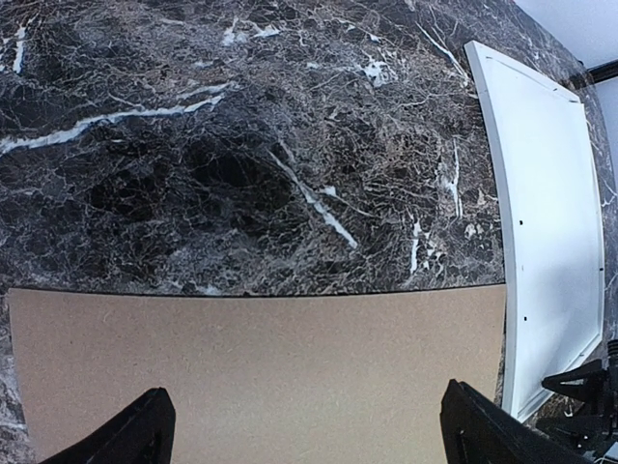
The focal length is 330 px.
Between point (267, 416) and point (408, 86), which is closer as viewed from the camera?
point (267, 416)

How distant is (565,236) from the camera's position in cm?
35.3

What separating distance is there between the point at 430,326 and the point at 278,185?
0.162 metres

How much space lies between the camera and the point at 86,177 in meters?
0.160

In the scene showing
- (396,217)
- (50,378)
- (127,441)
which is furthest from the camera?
(396,217)

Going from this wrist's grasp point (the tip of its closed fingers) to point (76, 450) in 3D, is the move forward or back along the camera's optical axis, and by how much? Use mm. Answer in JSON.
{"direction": "back", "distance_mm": 41}

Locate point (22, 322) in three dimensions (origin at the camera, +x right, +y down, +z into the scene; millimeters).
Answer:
(-160, 51, 139)

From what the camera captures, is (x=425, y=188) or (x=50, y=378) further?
(x=425, y=188)

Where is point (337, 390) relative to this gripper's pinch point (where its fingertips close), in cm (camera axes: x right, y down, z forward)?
(2.3, 5.4, 11.8)

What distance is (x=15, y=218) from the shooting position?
0.464ft

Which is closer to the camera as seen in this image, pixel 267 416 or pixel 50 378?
pixel 50 378

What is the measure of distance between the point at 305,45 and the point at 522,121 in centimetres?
28.5

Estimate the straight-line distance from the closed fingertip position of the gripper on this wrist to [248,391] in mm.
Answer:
110

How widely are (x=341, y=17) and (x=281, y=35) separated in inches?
2.42

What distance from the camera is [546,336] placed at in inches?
12.47

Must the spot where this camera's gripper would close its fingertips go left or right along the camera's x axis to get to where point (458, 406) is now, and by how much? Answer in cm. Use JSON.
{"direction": "right", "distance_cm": 4.4}

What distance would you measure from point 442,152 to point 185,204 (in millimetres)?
211

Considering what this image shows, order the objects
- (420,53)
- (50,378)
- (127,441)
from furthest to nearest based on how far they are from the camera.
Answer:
(420,53) → (50,378) → (127,441)

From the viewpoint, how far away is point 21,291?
0.461 feet

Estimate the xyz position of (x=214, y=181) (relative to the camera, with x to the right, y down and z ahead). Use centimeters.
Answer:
(-5.0, -3.0, 18.9)

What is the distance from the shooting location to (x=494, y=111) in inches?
11.11

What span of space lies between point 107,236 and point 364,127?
0.186 m

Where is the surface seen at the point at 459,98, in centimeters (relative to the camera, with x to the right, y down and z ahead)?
(15.3, -13.0, 27.8)

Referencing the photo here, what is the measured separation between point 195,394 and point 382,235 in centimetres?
16.4

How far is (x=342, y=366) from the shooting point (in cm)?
21.3

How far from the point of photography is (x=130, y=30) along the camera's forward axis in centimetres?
17.0

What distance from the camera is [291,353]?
20.0 centimetres
